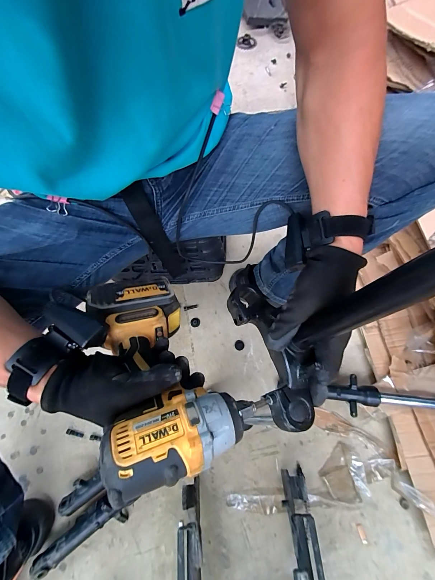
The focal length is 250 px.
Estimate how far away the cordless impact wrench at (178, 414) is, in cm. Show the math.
Edges: (121, 284), (121, 507)
Physical size parallel to the image plane ≈ 26.2 cm
Apparent size = 507 - 284 = 223 px
Depth = focal length · physical size / apparent size = 250 · 26.2 / 223 = 29.4 cm
